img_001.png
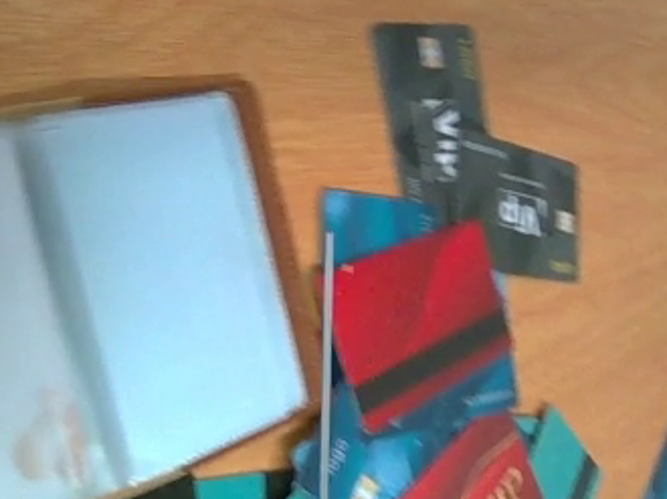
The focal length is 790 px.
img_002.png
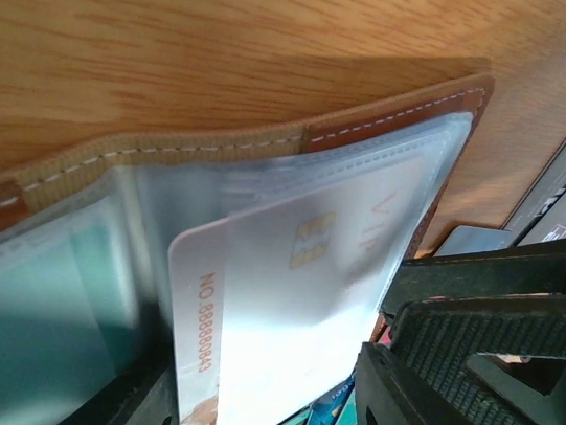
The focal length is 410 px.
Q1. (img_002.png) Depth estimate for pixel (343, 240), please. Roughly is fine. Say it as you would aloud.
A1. Nine centimetres

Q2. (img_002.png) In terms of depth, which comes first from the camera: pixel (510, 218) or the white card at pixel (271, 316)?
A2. The white card at pixel (271, 316)

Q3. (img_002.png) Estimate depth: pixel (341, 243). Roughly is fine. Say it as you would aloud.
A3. Nine centimetres

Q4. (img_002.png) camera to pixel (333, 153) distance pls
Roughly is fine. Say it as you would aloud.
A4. Eight centimetres

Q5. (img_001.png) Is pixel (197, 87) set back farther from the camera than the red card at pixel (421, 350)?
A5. Nope

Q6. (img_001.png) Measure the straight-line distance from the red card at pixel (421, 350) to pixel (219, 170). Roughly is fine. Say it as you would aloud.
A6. Ten centimetres

